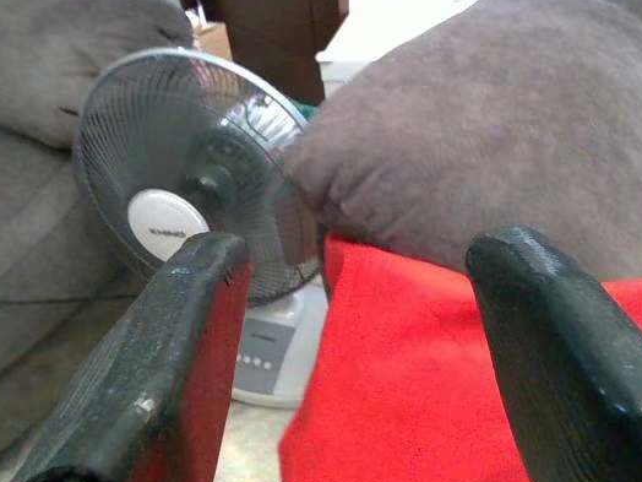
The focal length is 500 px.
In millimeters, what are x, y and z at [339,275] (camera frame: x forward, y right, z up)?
(378, 14, -25)

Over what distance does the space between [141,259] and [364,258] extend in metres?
0.348

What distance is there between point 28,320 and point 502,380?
0.694 m

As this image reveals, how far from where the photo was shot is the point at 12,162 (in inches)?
25.45

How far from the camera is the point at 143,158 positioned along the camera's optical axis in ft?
1.782

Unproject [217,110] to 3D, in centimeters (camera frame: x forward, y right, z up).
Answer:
(52.9, -11.2, 14.1)

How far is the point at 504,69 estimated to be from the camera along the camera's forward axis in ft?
1.259

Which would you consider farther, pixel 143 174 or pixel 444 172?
pixel 143 174

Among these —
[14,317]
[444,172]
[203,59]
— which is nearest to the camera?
[444,172]

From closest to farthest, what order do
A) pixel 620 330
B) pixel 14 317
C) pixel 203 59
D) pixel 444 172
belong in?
pixel 620 330, pixel 444 172, pixel 203 59, pixel 14 317

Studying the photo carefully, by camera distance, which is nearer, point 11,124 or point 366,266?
point 366,266

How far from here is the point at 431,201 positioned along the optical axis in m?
0.324

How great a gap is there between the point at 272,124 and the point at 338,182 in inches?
8.33

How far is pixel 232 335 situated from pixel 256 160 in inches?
19.53

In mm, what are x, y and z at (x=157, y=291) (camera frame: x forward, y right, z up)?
(73, -24, -7)

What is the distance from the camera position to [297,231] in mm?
602

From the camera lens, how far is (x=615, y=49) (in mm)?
449

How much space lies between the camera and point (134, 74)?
20.59 inches

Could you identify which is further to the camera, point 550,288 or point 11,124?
point 11,124

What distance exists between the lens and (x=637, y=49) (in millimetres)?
473

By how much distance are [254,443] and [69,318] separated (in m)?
0.339

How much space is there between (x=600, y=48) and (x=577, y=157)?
0.567ft

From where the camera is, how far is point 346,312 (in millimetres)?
339
